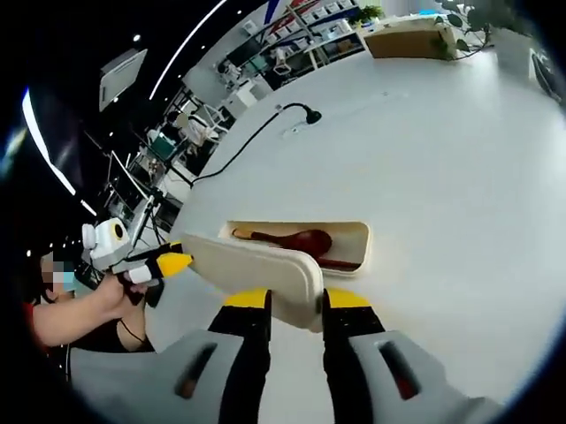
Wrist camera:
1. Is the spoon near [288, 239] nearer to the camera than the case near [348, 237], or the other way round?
The case is in front.
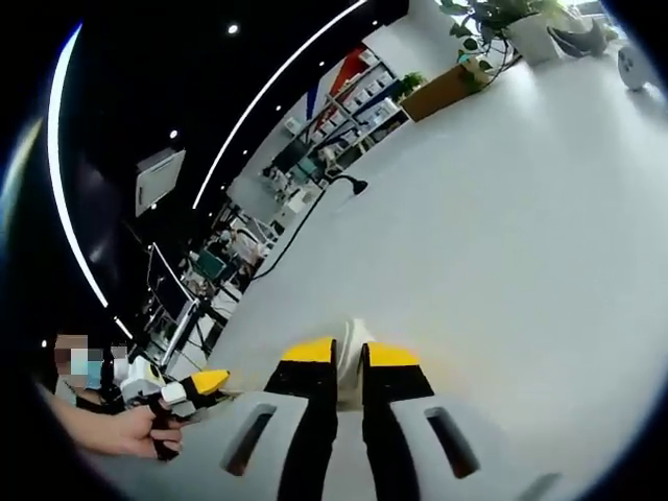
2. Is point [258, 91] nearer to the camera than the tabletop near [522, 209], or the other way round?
The tabletop near [522, 209] is in front.
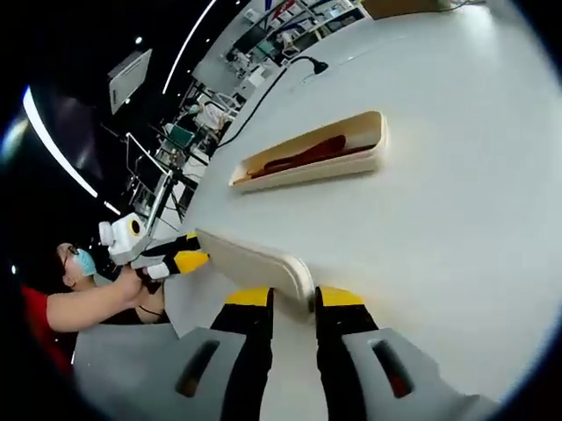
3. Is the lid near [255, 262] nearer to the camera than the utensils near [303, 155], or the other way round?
The lid is in front.
